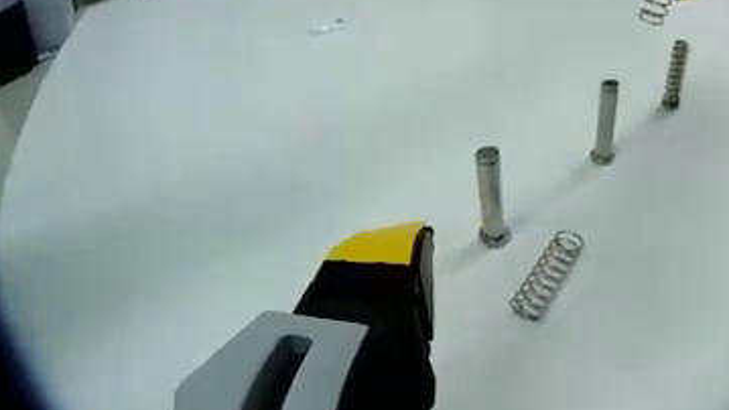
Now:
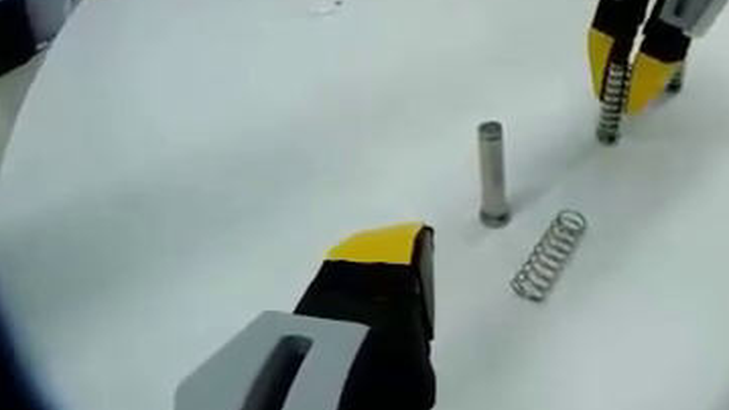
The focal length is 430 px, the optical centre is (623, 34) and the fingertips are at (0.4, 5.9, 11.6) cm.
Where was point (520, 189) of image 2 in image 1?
[518, 211]
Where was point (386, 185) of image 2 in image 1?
[387, 206]
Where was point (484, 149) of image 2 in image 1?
[482, 173]
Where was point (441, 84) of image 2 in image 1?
[440, 104]
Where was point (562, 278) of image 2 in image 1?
[560, 297]
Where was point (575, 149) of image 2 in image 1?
[572, 170]
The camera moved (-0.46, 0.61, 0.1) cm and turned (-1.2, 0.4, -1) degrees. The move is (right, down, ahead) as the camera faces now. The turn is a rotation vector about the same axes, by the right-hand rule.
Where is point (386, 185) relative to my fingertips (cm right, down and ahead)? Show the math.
In image 1: (387, 206)
Lens distortion: too large to triangulate
Estimated depth ≈ 20.5 cm
Right of the camera ≈ -13.3 cm
Down from the camera ≈ 8.5 cm
Offset = (right, down, depth) - fingertips = (-13.3, 8.5, 20.5) - (0.4, 5.9, 11.6) = (-13.7, 2.6, 8.9) cm
Would closing now pinch that exact spot? no
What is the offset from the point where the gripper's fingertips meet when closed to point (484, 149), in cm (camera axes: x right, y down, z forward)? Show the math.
In image 1: (482, 173)
Lens distortion: too large to triangulate
Estimated depth ≈ 17.9 cm
Right of the camera ≈ -6.2 cm
Down from the camera ≈ 5.1 cm
Offset = (right, down, depth) - fingertips = (-6.2, 5.1, 17.9) - (0.4, 5.9, 11.6) = (-6.6, -0.8, 6.3) cm
Would closing now pinch that exact spot? no
